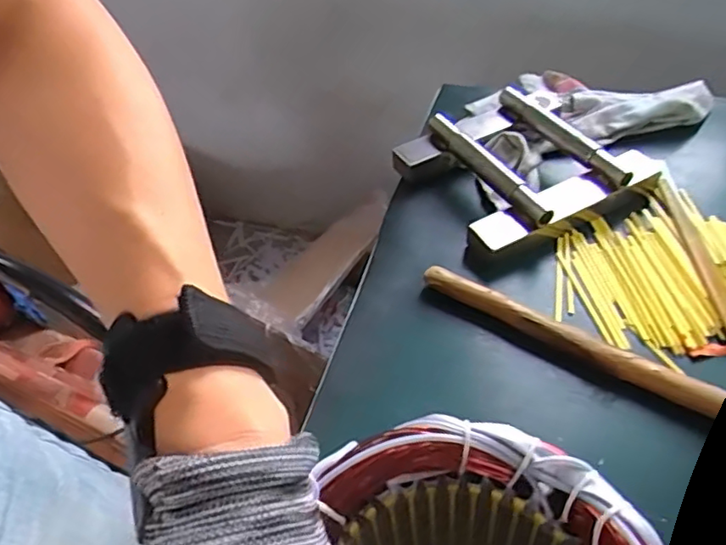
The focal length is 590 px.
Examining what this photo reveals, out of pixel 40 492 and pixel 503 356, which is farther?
pixel 503 356

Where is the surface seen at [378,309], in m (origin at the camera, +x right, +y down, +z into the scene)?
(0.014, 0.033, 0.529)

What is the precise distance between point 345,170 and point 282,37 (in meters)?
0.382

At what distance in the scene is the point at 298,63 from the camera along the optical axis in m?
1.579

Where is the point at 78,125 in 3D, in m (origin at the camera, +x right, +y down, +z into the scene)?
(-0.107, -0.055, 0.222)

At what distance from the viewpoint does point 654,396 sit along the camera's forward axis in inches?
16.82

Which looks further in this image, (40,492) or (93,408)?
(93,408)

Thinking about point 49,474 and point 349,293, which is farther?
point 349,293

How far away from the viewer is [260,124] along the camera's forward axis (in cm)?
172.9

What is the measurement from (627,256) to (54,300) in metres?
0.600

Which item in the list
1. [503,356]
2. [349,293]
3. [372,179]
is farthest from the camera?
[372,179]

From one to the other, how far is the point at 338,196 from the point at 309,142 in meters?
0.175

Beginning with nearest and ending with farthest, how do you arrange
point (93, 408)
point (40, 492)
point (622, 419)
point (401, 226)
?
point (40, 492) → point (622, 419) → point (401, 226) → point (93, 408)

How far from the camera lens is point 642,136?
67.5cm

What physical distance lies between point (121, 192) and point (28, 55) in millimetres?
64

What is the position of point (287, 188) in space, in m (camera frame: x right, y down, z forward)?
(-0.225, -0.253, 1.767)

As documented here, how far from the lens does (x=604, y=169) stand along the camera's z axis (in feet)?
1.853

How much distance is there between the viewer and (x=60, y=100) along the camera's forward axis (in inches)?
8.73

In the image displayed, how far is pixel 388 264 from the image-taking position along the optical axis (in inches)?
21.95

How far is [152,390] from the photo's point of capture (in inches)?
7.38

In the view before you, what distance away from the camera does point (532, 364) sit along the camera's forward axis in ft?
1.527

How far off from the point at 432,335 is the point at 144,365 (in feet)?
1.109

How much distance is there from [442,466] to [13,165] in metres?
0.207
